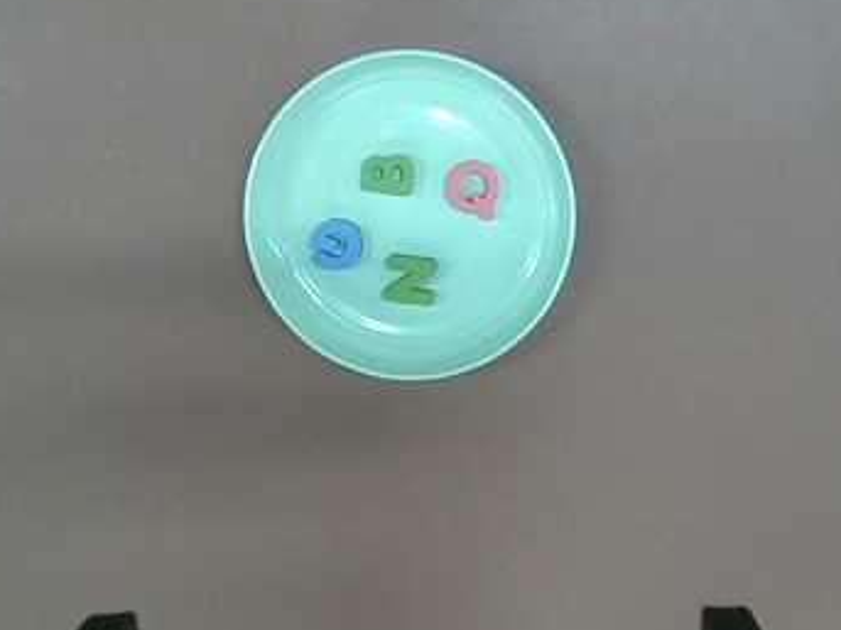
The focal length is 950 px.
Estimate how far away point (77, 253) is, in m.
0.601
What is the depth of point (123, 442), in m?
0.623
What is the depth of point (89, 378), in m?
0.616
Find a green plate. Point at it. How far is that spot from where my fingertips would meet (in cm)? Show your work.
Where the fingertips would meet: at (421, 626), depth ≈ 16.4 cm
Green plate: at (410, 202), depth ≈ 58.6 cm
Ahead = object depth − fingertip depth = 58.6 − 16.4 = 42.2 cm
Right of the fingertips ≈ -3.4 cm
Down from the fingertips ≈ -10.8 cm
Straight-line distance = √(ahead² + right² + down²) = √(42.2² + (-3.4)² + (-10.8)²) = 43.7 cm
